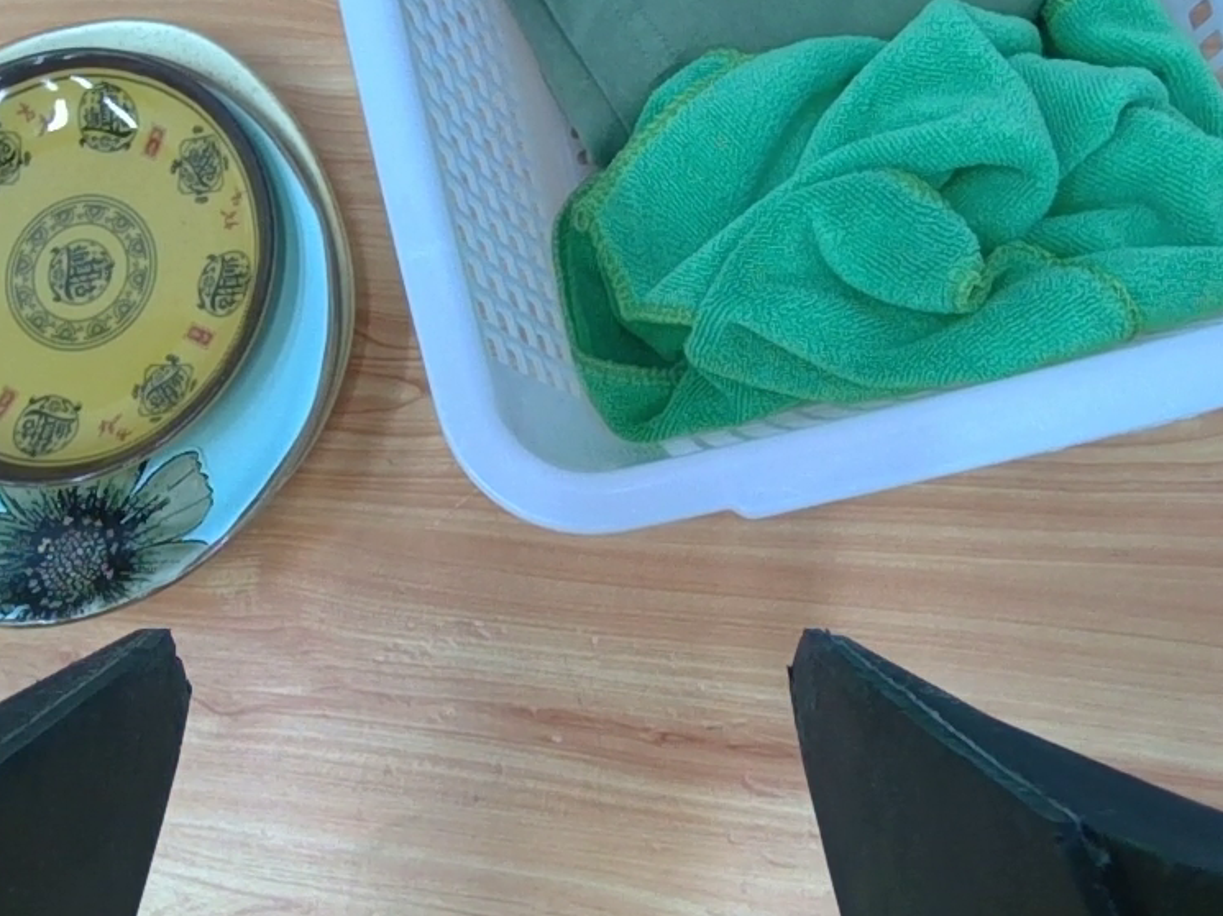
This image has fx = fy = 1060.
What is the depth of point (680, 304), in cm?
28.3
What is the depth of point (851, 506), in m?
0.334
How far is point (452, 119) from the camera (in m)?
0.282
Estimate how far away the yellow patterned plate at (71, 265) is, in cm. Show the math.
Real size ≈ 14.8 cm
Edges: (61, 51), (61, 481)
Size in pixels = 481 − 51 = 430 px
Distance from the camera = focal length × real size / size in pixels = 1060 × 14.8 / 430 = 36.5 cm
